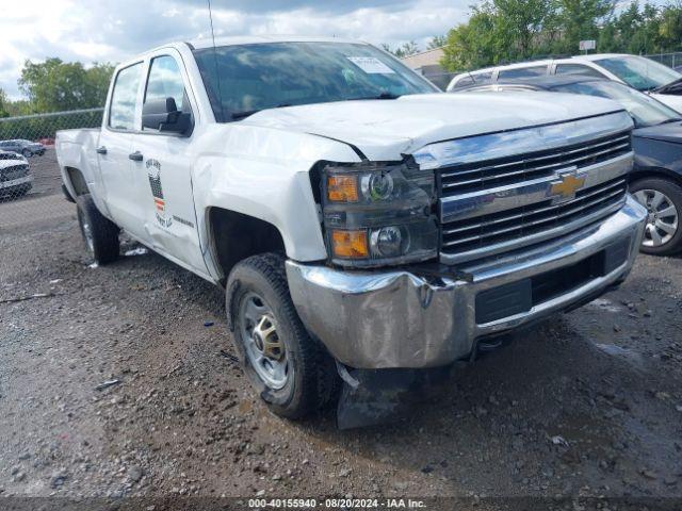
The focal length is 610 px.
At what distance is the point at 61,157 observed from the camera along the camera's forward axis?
6.39 metres

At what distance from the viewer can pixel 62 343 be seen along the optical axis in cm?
439

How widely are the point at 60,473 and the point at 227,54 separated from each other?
2.52 metres

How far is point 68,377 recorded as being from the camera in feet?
12.6

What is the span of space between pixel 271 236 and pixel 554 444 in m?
1.77

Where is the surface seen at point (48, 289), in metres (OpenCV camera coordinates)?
(-2.78, 0.32, 5.78)

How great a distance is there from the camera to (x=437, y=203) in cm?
242

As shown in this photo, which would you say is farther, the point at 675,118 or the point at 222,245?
the point at 675,118

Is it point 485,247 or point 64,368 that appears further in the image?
point 64,368

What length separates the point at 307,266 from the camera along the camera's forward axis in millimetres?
2561

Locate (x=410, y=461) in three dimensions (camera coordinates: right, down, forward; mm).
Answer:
(319, 942, 2777)

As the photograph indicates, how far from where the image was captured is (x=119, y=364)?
3.94m

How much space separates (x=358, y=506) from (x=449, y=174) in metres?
1.42

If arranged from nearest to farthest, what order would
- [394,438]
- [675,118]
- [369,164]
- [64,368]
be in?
[369,164] < [394,438] < [64,368] < [675,118]

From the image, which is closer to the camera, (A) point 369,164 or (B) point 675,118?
(A) point 369,164

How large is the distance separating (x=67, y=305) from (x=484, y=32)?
32541 mm

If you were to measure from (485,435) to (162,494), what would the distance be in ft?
4.95

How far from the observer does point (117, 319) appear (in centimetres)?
477

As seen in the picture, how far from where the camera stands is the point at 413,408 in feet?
10.3

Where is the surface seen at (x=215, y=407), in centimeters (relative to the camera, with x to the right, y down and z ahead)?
(-69, 83, 333)

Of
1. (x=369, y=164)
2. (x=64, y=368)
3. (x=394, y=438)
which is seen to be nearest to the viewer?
(x=369, y=164)

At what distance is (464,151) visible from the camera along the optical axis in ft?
8.00
